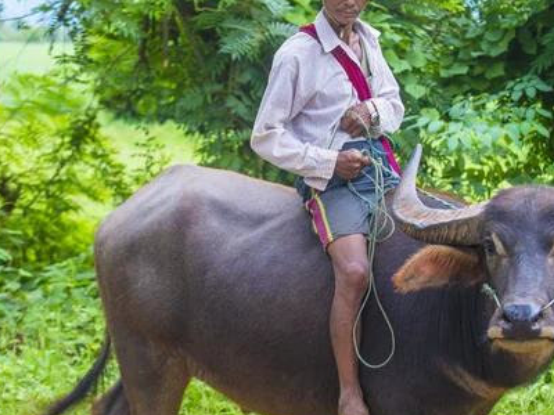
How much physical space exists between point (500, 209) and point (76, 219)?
5.45 m

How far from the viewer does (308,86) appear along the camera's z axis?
3.79 metres

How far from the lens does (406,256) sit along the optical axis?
149 inches

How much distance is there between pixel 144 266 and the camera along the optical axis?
4.20 m

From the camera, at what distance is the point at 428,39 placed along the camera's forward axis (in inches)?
267

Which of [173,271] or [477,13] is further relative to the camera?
[477,13]

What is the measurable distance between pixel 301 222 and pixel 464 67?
10.0 ft

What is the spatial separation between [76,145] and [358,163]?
169 inches

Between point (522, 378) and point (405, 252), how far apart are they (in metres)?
0.67

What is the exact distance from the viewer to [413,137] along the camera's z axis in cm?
628

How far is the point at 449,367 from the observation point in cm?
358

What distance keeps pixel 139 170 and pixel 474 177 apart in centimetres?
259

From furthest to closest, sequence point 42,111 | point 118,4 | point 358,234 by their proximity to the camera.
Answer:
1. point 42,111
2. point 118,4
3. point 358,234

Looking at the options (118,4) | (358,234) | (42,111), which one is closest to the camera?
(358,234)

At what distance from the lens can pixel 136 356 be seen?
427 centimetres

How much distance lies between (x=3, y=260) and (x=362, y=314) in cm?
437

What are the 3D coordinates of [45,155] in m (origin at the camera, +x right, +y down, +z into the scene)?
(-1.73, -0.39, 7.63)

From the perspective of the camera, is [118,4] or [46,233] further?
[46,233]

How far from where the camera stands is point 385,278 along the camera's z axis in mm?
3782

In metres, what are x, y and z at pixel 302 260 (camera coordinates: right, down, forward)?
(0.10, 0.21, 3.93)

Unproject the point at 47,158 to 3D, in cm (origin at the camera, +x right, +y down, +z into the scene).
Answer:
(-172, -37, 764)

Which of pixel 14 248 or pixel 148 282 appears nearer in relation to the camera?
pixel 148 282

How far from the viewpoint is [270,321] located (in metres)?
3.94
